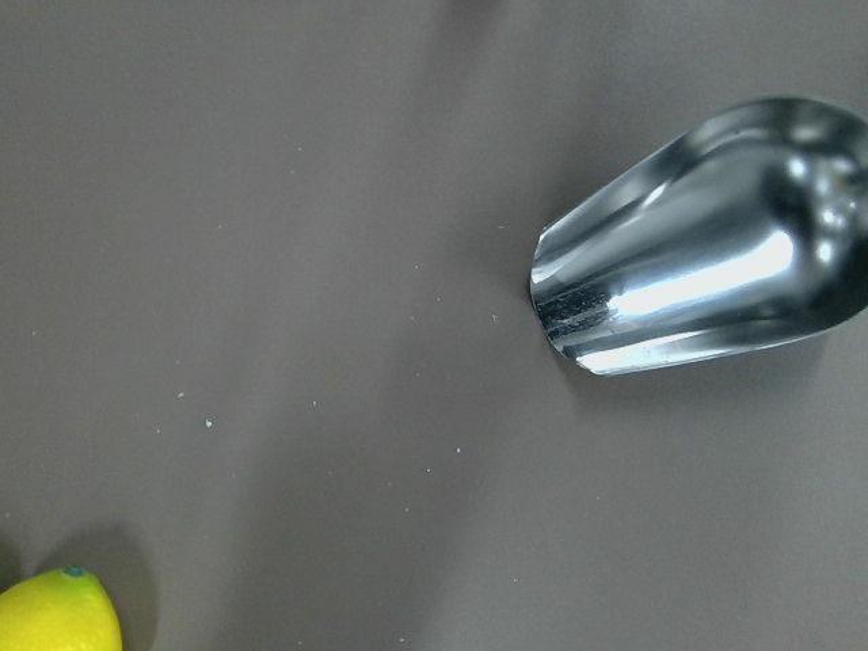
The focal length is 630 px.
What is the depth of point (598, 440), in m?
0.283
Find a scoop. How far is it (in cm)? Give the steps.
Pixel: (724, 247)
Edges: (684, 135), (726, 355)
Span in the image = sqrt((726 - 684)**2 + (355 - 135)**2) = 224 px
True span ~ 9.6 cm
Distance = focal length * true span / span in the image = 630 * 9.6 / 224 = 27.0 cm
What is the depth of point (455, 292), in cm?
29.4
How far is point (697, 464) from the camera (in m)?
0.278
